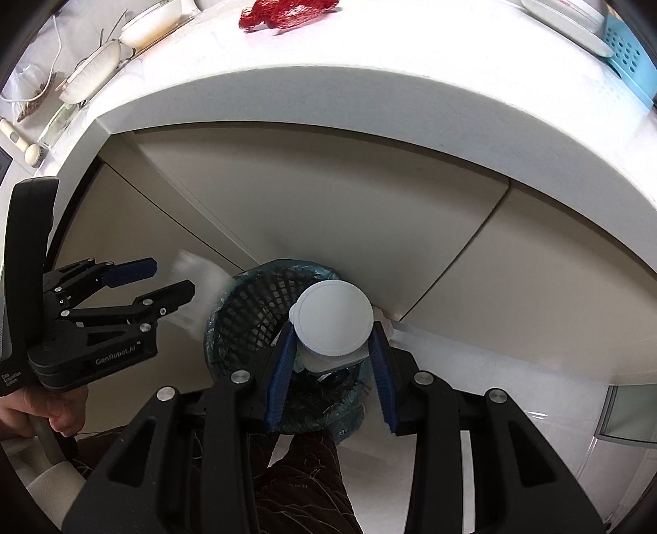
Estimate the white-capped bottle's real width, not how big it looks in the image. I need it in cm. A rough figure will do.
~4 centimeters
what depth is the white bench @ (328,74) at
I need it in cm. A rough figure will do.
~8 centimeters
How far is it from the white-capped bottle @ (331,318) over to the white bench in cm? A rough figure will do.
~11 centimeters
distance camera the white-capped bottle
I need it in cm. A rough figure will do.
~11 centimeters
